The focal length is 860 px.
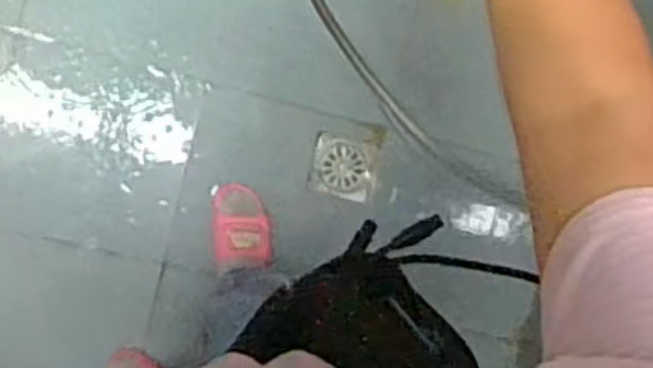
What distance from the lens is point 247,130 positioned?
1.43 metres

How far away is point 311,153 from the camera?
143.6 centimetres

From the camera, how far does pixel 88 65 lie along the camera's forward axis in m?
1.38

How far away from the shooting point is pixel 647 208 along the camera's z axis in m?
0.34

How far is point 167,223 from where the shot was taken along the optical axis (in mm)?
1407

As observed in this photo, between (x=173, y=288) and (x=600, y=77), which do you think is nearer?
(x=600, y=77)

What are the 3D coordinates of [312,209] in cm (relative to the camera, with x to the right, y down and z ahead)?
(-2.3, 4.3, 144.3)

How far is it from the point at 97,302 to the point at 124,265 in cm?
7.2

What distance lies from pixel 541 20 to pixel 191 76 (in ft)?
3.37

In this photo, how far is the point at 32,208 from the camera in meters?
1.37

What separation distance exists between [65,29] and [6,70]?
0.365 ft

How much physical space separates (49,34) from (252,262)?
486 millimetres

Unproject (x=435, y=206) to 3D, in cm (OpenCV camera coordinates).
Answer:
(18.1, 3.8, 142.7)

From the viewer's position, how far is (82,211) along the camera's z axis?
138.5 centimetres

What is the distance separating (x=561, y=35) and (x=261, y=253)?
3.239 ft

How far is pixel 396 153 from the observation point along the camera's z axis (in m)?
1.43

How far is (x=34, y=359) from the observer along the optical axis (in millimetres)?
1381

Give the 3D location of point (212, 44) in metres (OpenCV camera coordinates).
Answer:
(-0.186, -0.228, 1.404)

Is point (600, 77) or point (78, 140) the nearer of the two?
point (600, 77)

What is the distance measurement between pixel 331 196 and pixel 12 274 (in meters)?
0.52

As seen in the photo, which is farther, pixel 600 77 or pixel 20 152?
pixel 20 152
